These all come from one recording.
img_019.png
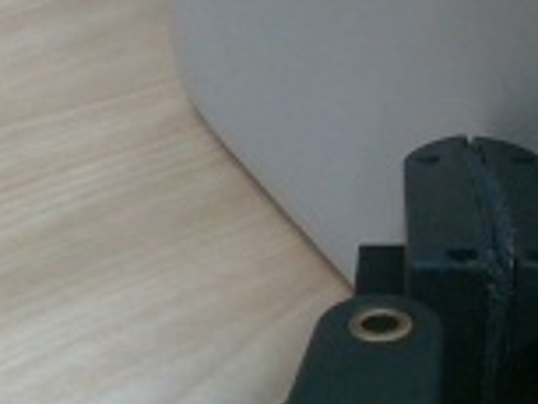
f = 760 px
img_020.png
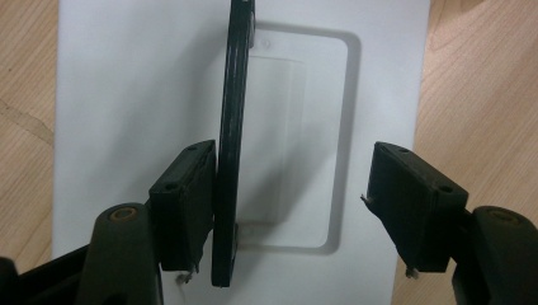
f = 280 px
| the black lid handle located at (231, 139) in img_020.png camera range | 9 centimetres |
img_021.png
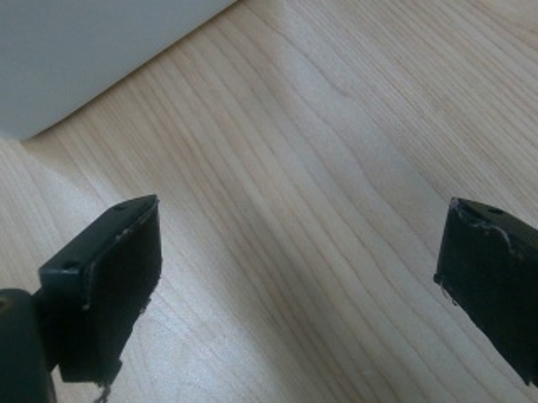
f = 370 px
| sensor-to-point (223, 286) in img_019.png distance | 18 centimetres |
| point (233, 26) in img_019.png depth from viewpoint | 17 centimetres |
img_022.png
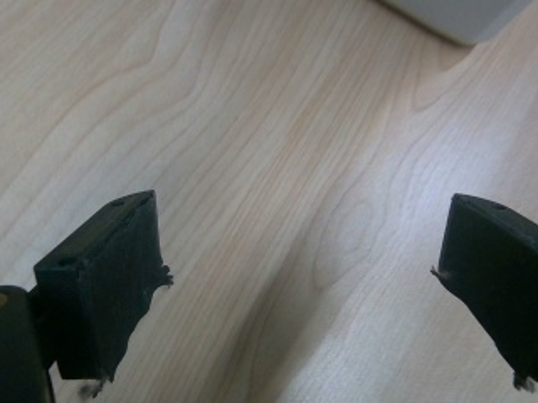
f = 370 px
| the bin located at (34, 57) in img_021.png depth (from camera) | 13 centimetres |
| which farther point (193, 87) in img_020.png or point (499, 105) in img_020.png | point (499, 105) in img_020.png |
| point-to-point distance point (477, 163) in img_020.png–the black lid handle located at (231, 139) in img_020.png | 16 centimetres |
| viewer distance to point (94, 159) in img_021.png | 16 centimetres |
